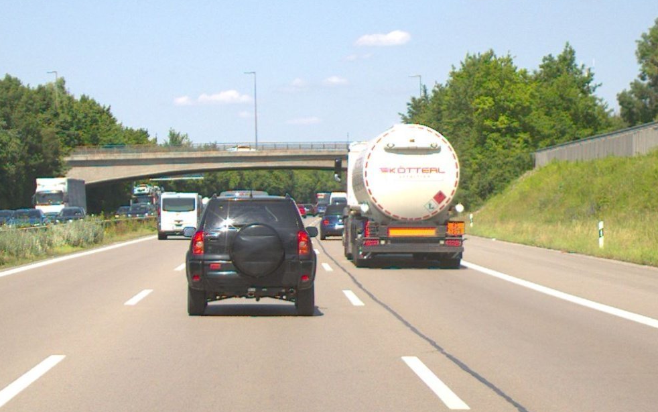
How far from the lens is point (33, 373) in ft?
67.2

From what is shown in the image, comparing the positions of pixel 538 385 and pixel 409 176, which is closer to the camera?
pixel 538 385

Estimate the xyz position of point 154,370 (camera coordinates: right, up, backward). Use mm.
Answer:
(-1590, -1486, -20849)

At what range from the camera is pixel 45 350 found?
23725 mm

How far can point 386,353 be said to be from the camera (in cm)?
2394

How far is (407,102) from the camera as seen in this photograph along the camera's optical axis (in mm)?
53365

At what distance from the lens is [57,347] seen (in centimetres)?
2394

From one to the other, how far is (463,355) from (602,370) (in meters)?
2.26

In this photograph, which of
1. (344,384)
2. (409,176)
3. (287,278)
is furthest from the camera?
(409,176)

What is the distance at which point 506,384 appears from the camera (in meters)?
19.7

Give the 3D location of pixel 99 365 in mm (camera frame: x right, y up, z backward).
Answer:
(-2160, -1490, -21572)

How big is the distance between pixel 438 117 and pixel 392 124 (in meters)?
1.10

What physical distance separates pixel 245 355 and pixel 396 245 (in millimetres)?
30026

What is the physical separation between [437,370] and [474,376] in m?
0.70

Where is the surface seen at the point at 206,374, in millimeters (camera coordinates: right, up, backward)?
(-1087, -1484, -20398)

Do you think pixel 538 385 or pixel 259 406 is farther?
pixel 538 385

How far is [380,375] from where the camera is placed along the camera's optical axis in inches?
806

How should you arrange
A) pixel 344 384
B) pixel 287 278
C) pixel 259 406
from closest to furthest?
pixel 259 406 → pixel 344 384 → pixel 287 278

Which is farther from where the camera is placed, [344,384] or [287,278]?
[287,278]

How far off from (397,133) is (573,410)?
35.8 m

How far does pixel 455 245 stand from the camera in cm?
5296

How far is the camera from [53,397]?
59.1 ft

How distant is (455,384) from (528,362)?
3.01m
